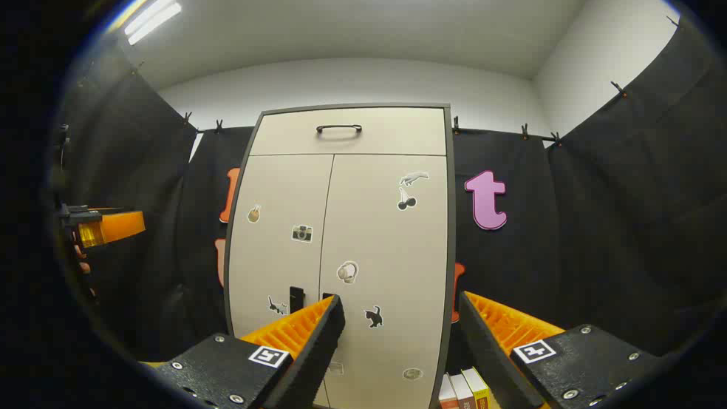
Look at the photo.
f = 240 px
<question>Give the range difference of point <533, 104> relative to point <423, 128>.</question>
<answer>Approx. 1.202 m.</answer>
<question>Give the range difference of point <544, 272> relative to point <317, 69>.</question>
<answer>Approx. -1.333 m.</answer>
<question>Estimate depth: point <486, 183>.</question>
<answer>Approx. 0.980 m.</answer>
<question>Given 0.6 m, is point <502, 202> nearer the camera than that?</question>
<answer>Nope.</answer>
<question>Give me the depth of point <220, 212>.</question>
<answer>Approx. 1.031 m.</answer>
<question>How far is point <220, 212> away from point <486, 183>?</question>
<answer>Approx. 1.298 m.</answer>
